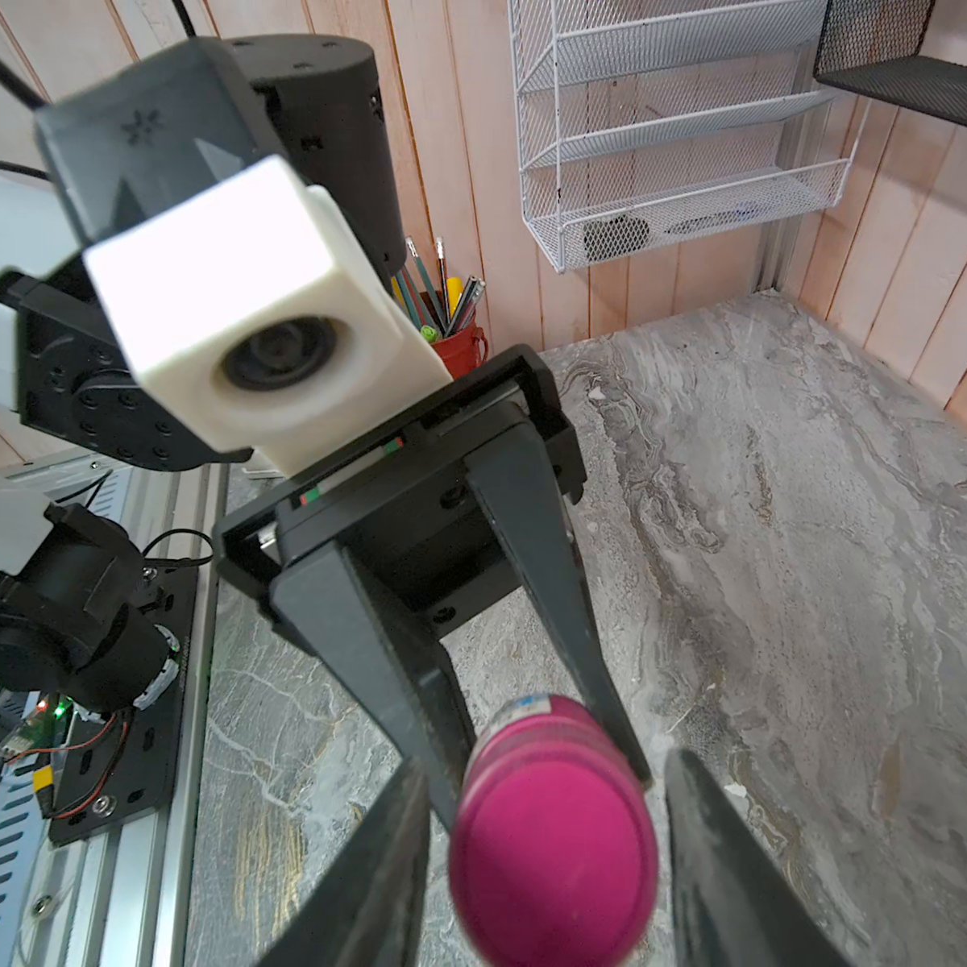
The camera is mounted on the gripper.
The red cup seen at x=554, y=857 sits 1.7 centimetres from the gripper's fingertips.
